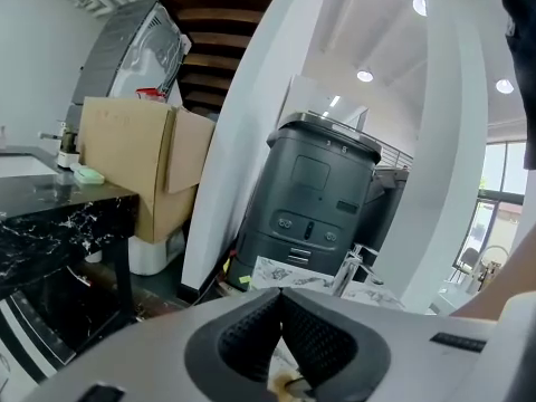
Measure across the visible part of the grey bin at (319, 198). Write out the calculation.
Physical size ~ 53.6 cm
Edges: (253, 192), (357, 225)
Size in pixels = sqrt((357 - 253)**2 + (225 - 192)**2) = 109 px
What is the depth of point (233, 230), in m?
1.24
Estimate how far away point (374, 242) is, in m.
0.94
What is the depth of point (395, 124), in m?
4.26
